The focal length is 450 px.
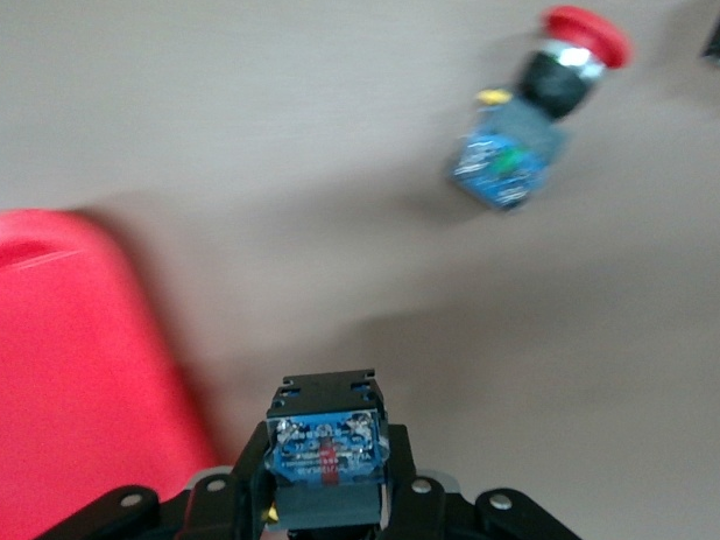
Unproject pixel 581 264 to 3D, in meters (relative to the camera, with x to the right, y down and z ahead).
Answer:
(0.111, -0.003, 0.224)

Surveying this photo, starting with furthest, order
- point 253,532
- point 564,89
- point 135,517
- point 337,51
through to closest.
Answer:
point 337,51, point 564,89, point 253,532, point 135,517

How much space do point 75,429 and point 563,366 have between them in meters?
0.279

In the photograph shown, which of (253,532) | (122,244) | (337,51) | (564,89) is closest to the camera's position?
(253,532)

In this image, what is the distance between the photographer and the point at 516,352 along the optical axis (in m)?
0.238

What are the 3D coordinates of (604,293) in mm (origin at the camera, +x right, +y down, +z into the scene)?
(124, 12, 228)

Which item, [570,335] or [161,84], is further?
[570,335]

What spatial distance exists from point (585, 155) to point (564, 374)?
0.113 m

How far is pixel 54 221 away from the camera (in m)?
0.203

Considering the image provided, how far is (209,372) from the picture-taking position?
0.247 m

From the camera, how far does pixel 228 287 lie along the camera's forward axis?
0.235 metres

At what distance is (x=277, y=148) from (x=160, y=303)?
0.103 m

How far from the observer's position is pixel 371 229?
0.737 feet

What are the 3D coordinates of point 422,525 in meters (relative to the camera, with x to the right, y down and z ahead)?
(0.013, 0.054, 0.094)

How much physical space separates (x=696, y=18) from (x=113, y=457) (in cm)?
37.1

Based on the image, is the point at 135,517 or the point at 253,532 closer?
the point at 135,517

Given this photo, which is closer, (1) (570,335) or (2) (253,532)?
(2) (253,532)

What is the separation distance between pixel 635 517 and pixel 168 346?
0.286 meters

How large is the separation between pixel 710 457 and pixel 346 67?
285 mm

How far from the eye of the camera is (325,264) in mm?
230

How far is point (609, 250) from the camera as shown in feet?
0.729

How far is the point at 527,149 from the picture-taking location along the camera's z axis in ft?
0.617

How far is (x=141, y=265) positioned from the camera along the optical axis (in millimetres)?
233
